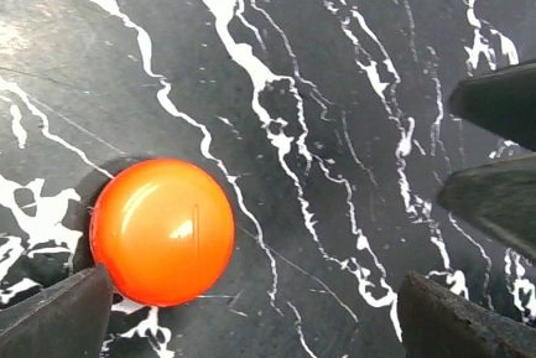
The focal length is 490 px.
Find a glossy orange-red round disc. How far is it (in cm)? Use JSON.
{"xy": [162, 229], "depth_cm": 15.3}
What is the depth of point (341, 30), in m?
0.218
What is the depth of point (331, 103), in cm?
21.9
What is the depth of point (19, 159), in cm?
14.7
